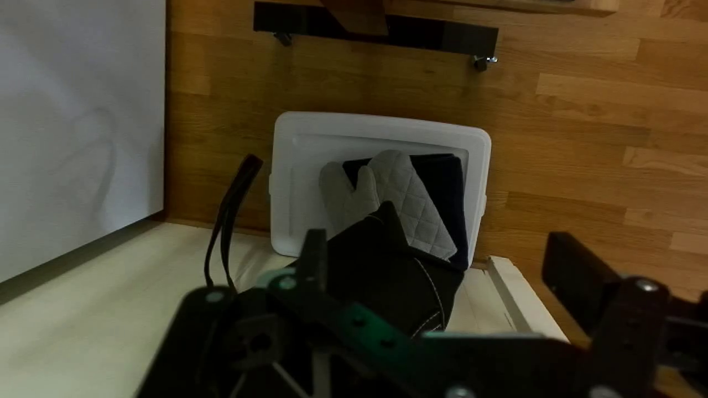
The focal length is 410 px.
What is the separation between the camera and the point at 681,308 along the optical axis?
0.113 metres

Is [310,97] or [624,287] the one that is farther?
[310,97]

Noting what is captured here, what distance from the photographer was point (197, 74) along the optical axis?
3.388ft

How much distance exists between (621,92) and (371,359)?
1075mm

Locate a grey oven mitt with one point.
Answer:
(409, 193)

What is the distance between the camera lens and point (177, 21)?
1.004m

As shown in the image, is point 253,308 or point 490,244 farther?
point 490,244

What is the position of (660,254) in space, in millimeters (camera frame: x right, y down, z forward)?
(764, 136, 1024)

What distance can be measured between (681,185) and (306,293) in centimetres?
116.9

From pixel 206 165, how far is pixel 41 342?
54.8 centimetres

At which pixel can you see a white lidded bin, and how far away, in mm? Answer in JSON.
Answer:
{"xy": [298, 177], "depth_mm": 894}

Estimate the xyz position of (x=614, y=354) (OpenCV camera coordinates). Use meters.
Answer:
(0.051, 0.031, 0.081)

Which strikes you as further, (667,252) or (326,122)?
(667,252)

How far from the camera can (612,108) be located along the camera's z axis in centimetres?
93.9

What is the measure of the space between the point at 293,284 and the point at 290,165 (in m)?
0.784

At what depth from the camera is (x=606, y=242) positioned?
102.4 cm

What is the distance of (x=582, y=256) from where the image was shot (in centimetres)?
13.5

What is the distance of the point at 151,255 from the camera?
1.072 meters

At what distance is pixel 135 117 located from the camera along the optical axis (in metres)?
0.896
